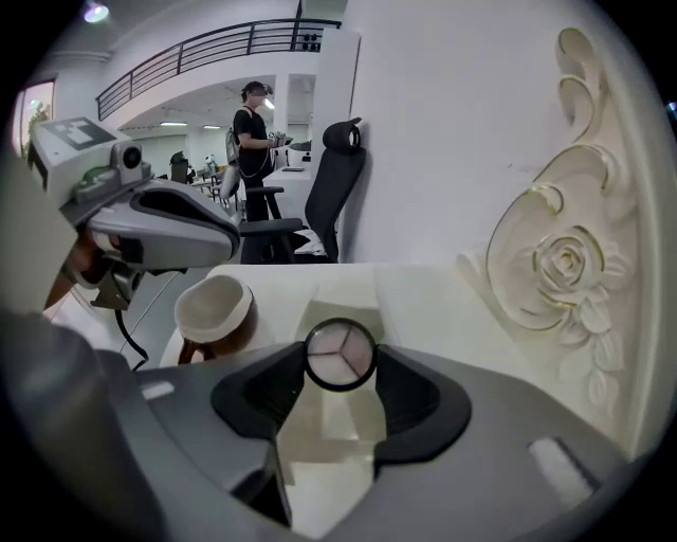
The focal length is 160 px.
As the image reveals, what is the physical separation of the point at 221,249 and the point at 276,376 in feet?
0.28

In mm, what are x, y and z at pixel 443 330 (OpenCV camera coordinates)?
(96, 61, 131)

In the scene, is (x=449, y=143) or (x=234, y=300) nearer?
(x=234, y=300)

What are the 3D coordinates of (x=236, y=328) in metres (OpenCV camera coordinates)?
(-0.110, 0.065, 0.142)

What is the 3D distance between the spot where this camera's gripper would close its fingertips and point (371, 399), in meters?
0.09

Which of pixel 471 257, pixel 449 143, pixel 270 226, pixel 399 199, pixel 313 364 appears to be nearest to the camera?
pixel 313 364

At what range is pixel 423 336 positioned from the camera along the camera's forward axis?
0.413 ft

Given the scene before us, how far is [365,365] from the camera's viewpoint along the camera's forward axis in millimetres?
93

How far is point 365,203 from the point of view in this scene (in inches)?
25.97

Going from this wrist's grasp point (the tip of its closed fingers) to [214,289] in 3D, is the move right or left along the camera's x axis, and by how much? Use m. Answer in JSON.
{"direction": "left", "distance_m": 0.159}

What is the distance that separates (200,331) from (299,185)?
118.5 centimetres

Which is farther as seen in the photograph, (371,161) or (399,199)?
(371,161)

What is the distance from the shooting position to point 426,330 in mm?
130

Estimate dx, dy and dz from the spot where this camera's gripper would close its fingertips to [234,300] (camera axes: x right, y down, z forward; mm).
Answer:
(-130, -10, 73)

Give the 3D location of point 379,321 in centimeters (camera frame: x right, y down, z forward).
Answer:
(4.3, 6.4, 17.8)

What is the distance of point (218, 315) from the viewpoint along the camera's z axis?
6.86 inches

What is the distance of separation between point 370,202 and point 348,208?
299 millimetres

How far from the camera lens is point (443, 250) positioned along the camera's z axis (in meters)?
0.26

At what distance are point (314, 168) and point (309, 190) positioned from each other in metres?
0.18

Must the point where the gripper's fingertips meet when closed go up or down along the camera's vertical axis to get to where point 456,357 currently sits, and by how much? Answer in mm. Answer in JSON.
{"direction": "down", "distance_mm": 25}

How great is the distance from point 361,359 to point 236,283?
172 mm

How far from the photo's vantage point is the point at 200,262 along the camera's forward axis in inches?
3.36

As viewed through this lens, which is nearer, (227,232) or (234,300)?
(227,232)

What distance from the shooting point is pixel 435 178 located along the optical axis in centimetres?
26.5

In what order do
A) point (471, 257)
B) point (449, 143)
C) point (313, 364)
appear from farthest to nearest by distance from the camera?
point (449, 143), point (471, 257), point (313, 364)

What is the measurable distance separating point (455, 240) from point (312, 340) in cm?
26.3

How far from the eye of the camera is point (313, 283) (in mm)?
283
